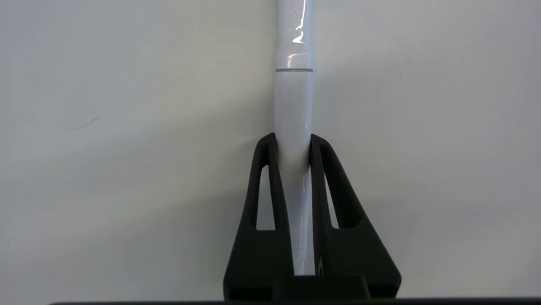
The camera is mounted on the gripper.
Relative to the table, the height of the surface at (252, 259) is 0.067 metres.
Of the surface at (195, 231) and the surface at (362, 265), the surface at (195, 231) is lower.
